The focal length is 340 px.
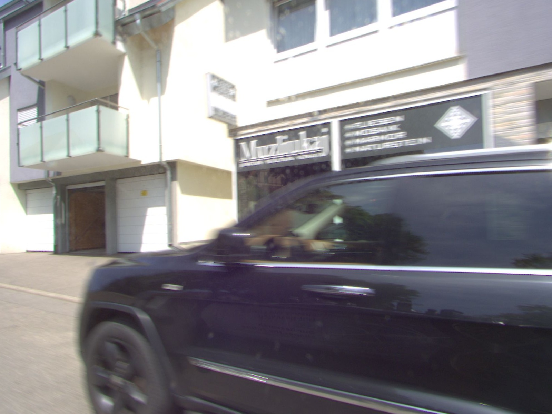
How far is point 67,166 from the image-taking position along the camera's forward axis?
986 centimetres

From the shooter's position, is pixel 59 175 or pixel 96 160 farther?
pixel 59 175

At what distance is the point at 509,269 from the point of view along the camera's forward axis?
2.64 metres

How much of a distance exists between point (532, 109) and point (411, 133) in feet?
5.05

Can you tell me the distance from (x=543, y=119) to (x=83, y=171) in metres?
11.4

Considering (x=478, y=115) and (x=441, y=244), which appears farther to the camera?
(x=478, y=115)

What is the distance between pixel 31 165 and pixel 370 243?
10354 mm

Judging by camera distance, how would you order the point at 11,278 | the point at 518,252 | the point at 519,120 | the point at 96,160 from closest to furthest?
1. the point at 518,252
2. the point at 519,120
3. the point at 11,278
4. the point at 96,160

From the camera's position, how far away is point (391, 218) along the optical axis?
63.1 inches

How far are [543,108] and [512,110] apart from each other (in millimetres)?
1037

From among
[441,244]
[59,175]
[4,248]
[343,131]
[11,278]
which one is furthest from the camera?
[4,248]

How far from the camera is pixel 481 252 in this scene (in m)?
2.73

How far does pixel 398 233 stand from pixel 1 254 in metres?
14.2

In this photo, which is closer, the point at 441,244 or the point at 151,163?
the point at 441,244

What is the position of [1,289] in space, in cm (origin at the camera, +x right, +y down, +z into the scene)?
(-550, 158, 652)

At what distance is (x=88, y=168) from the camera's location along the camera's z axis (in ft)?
34.1

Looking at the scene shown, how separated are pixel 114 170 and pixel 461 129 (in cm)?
930

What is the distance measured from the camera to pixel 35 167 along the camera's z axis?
9.90 metres

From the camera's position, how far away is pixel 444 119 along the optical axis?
5278 mm

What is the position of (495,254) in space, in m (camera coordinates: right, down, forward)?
(1.68, 0.35, 2.67)

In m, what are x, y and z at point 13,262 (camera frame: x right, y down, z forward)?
(-7.56, 1.55, 9.40)

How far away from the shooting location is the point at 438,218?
171 cm

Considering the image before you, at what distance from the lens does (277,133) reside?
6721 mm
